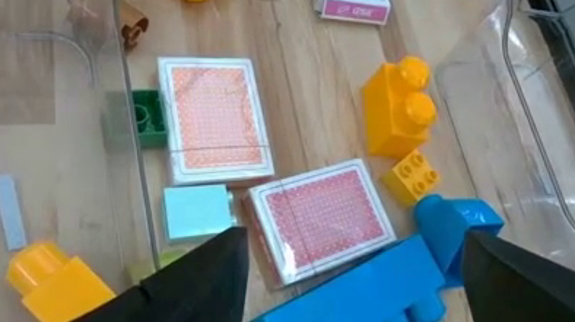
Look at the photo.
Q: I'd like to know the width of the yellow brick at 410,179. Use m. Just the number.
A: 0.037
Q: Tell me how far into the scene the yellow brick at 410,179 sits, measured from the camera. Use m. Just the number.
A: 0.361
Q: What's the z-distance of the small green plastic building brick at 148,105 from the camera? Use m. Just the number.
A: 0.307
